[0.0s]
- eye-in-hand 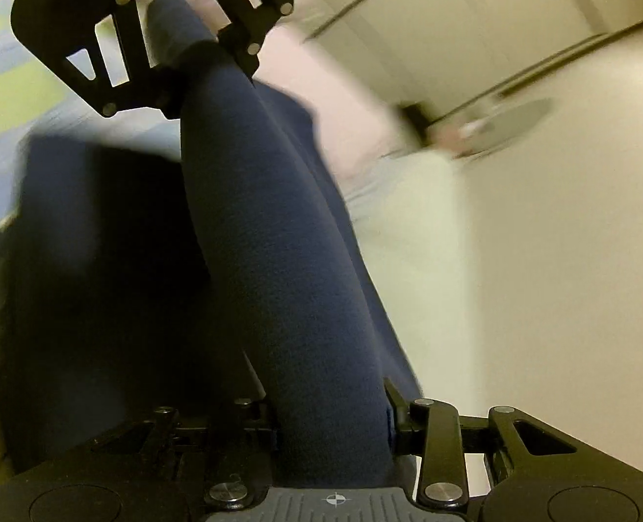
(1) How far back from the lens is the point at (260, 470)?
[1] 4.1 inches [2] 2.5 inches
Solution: 2
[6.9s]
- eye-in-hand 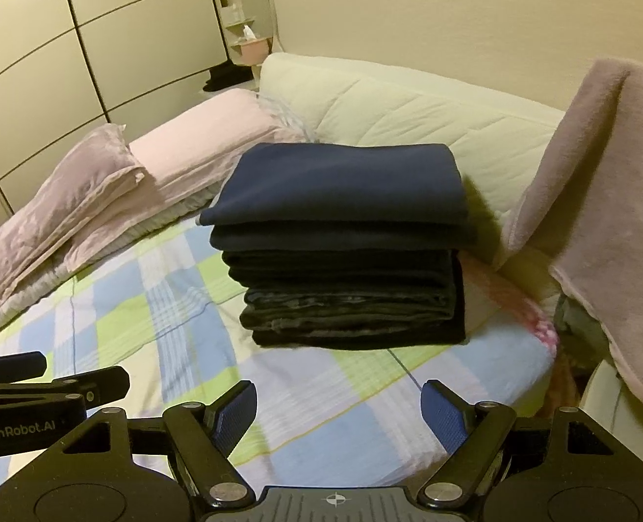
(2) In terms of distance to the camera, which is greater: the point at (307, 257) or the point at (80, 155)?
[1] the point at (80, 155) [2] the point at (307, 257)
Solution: 1
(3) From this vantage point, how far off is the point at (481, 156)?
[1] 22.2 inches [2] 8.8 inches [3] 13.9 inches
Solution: 1
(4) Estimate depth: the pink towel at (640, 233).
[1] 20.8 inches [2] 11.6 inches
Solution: 2
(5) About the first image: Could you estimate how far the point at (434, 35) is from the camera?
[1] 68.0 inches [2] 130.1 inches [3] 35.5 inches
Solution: 1
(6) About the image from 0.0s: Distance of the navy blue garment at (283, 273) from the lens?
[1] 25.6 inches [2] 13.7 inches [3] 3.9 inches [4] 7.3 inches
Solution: 3
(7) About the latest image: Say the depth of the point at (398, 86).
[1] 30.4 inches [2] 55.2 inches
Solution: 1
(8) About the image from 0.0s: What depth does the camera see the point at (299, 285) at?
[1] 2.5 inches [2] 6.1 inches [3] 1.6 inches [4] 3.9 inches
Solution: 4
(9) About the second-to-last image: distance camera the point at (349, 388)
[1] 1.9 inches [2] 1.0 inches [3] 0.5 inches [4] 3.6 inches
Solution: 4
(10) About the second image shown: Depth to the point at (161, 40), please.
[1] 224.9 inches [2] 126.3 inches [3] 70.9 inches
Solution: 3
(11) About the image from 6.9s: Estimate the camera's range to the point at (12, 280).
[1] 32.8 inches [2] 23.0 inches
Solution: 1
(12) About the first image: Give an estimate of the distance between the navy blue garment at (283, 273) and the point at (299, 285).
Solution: 0.2 inches
